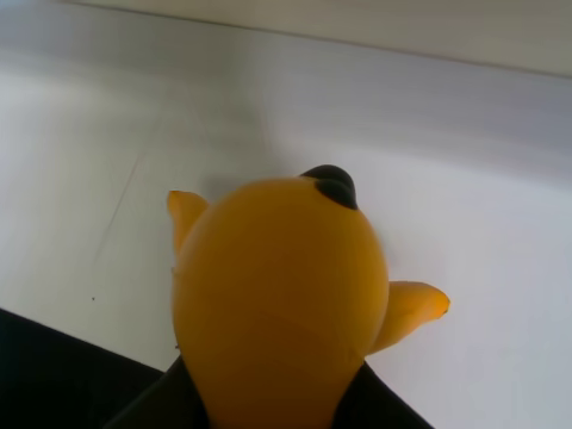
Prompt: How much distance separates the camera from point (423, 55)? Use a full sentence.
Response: The depth of point (423, 55) is 222 mm.

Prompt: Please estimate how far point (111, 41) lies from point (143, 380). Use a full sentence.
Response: The straight-line distance between point (111, 41) and point (143, 380) is 207 mm.

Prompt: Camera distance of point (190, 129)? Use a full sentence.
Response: Point (190, 129) sits 216 mm from the camera.

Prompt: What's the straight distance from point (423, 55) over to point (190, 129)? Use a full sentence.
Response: The actual distance between point (423, 55) and point (190, 129) is close to 136 mm.

